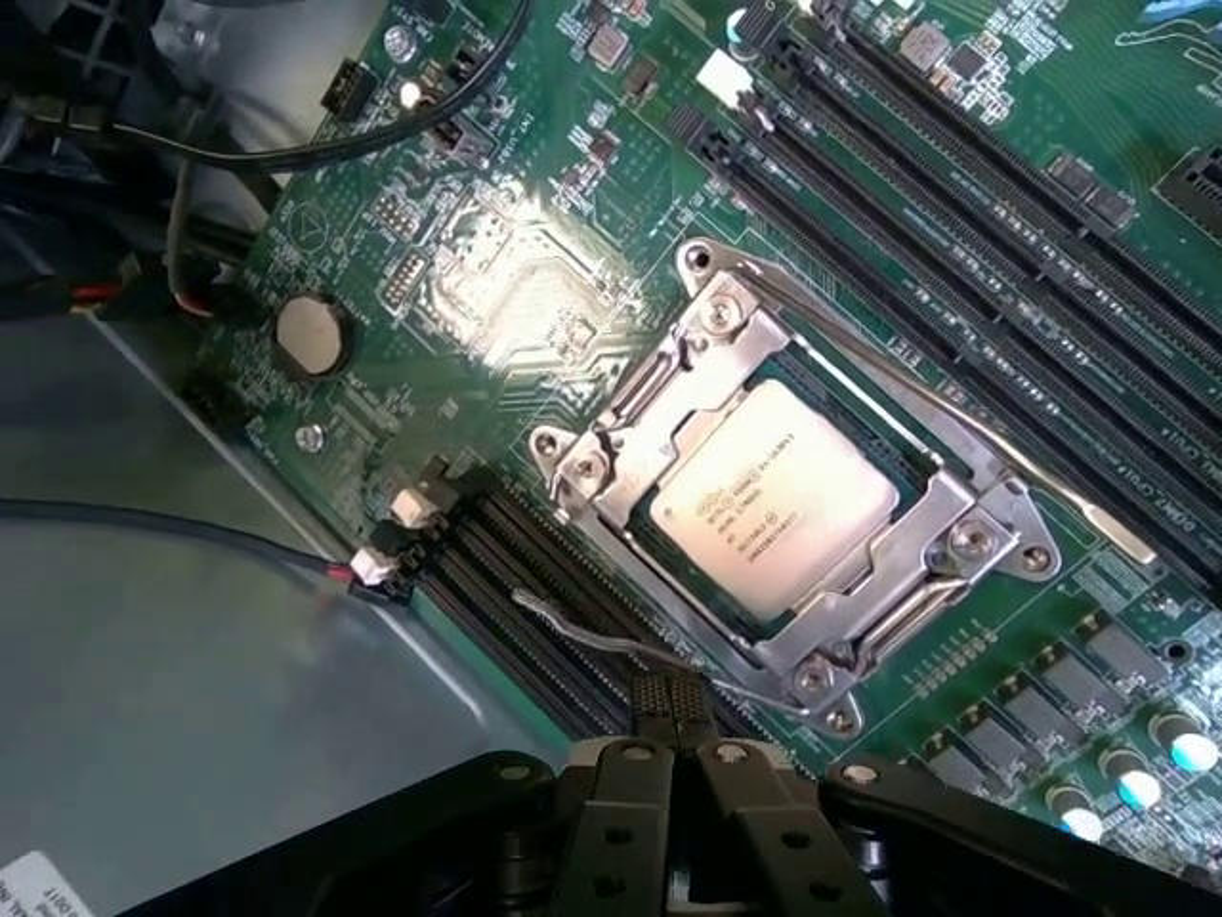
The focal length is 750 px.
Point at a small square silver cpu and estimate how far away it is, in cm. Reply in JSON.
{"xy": [778, 497], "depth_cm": 15.9}
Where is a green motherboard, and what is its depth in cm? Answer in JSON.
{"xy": [440, 237], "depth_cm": 18.1}
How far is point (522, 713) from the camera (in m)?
0.197
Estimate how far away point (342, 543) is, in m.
0.207
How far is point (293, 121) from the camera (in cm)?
20.3
